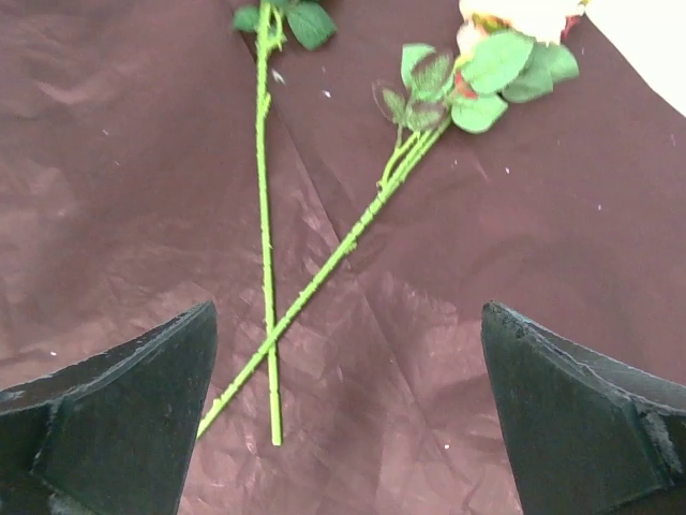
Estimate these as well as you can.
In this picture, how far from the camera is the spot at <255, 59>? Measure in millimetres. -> 330 millimetres
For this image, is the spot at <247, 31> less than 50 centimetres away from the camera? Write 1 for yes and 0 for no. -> 1
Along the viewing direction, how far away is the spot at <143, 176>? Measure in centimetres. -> 30.2 centimetres
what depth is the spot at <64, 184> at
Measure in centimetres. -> 29.6 centimetres
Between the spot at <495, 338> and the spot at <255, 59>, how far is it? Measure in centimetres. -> 27.8 centimetres
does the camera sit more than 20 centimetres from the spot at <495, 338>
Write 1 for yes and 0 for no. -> 0
